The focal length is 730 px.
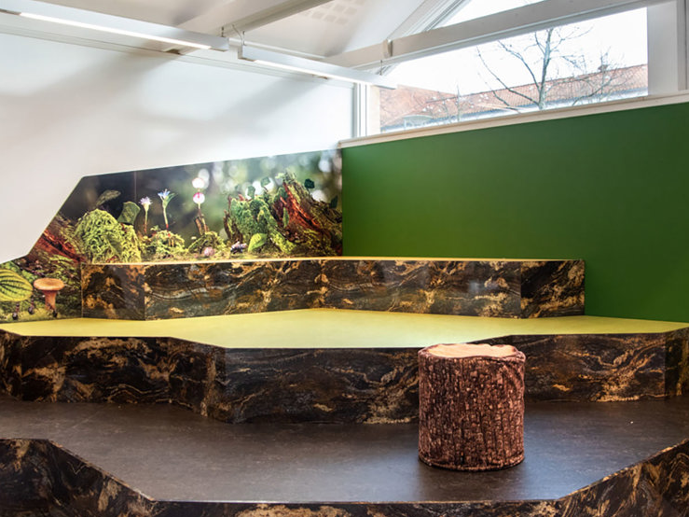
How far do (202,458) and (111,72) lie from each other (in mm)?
2772

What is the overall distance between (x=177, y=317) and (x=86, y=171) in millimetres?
1041

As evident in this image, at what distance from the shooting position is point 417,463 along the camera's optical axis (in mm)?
2487

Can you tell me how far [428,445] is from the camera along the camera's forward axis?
248 centimetres

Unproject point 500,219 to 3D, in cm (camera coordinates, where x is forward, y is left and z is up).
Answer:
(467, -100, 25)

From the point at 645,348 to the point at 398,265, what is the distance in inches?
64.3

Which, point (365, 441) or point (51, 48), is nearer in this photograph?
point (365, 441)

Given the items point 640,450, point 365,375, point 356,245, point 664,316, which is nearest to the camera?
point 640,450

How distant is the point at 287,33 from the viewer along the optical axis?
205 inches

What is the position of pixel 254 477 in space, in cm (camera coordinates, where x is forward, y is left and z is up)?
(233, 29, -70)

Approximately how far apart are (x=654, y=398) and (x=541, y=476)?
52.9 inches

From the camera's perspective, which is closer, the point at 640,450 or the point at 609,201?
the point at 640,450

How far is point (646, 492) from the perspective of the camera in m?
2.47

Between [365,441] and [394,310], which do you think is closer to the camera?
[365,441]

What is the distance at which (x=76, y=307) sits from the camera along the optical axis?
4336 mm

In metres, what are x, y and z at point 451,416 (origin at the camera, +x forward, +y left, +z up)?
(2.43, -0.36, -0.53)

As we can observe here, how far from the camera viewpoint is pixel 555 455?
2.53 m

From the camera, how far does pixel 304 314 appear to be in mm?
4396

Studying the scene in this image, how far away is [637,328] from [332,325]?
60.4 inches

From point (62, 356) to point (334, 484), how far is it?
1807mm

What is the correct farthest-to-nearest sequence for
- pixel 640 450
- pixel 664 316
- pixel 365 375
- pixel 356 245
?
pixel 356 245 → pixel 664 316 → pixel 365 375 → pixel 640 450

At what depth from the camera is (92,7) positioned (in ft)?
14.0

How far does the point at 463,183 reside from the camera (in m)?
4.87
